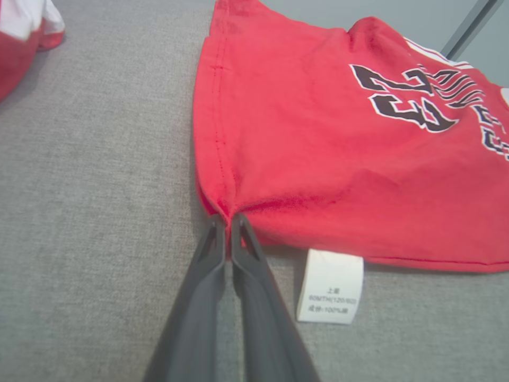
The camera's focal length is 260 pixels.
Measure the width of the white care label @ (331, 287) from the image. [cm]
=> 2.8 cm
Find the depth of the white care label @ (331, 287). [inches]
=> 4.5 in
